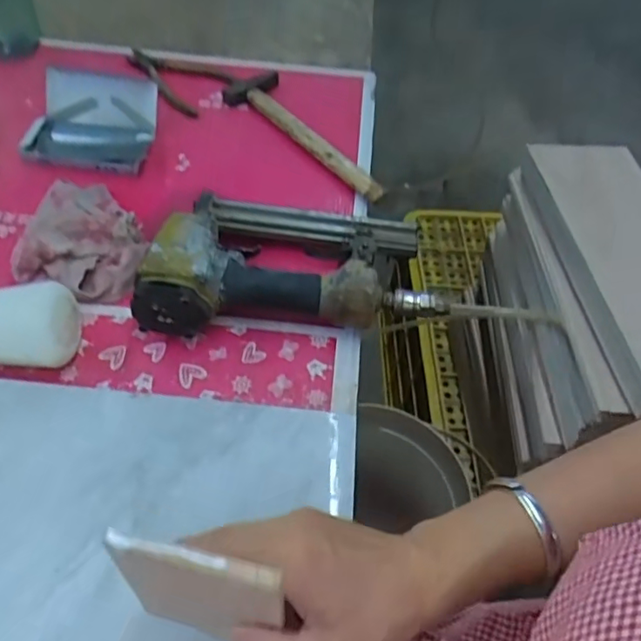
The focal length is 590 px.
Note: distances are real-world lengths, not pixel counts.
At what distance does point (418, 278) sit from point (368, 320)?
61.7 centimetres

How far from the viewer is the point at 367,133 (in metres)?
0.80

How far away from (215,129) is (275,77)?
0.11 metres

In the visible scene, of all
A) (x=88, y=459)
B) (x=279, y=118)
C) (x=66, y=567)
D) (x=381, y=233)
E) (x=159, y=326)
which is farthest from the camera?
(x=279, y=118)

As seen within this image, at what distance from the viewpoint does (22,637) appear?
34.5cm

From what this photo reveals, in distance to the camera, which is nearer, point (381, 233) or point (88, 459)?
point (88, 459)

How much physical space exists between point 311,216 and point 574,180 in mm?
376

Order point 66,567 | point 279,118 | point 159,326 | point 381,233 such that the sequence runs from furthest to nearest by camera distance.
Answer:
point 279,118 → point 381,233 → point 159,326 → point 66,567

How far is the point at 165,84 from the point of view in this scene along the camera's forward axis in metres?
0.71

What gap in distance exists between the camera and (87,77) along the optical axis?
0.64 meters

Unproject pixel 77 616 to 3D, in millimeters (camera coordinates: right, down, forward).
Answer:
(-146, 177, 352)

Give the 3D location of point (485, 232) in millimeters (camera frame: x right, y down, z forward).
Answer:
(327, -175, 1161)

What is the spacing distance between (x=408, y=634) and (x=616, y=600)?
0.13 meters

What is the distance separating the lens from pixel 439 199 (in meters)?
1.78

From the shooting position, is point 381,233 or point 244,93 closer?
point 381,233

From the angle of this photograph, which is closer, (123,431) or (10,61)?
(123,431)

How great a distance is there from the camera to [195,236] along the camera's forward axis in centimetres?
48.6

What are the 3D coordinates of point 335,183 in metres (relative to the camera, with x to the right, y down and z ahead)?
(0.016, -0.147, 0.628)

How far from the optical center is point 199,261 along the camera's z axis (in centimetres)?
46.4

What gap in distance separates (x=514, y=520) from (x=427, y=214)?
0.91 m

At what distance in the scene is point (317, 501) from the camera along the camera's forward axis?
40.4cm

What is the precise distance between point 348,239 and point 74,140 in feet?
1.07

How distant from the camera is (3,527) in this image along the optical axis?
1.252 ft
